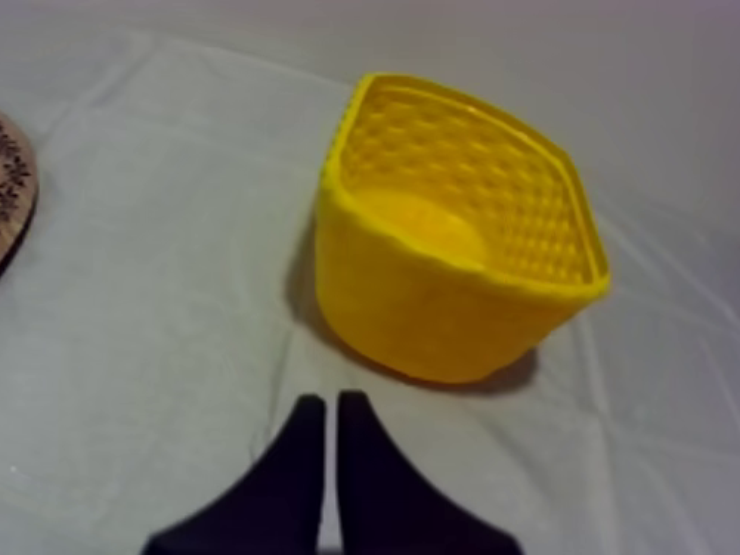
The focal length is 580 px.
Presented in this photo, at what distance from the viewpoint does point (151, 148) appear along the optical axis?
0.440 m

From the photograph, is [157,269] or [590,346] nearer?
[157,269]

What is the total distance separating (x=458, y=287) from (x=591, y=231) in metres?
0.128

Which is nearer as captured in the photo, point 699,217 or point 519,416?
point 519,416

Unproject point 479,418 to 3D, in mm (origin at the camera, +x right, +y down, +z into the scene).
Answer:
(69, 88, 349)

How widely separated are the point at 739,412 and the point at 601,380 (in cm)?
17.4

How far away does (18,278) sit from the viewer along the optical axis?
30.8 cm

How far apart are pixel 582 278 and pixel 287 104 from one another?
0.352m

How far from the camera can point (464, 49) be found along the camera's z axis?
60.8 cm

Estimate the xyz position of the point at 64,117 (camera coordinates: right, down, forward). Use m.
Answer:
(-0.265, -0.140, 0.435)

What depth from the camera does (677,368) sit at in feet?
1.496

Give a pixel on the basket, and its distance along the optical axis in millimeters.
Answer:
[454, 235], 481 millimeters

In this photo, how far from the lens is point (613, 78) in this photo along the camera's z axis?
609mm

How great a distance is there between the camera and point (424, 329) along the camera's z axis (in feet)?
1.031

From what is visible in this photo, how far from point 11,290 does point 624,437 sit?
0.423 m

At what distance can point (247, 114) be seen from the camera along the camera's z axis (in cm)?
52.2

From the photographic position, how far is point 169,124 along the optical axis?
1.547ft

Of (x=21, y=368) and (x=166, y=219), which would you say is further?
(x=166, y=219)
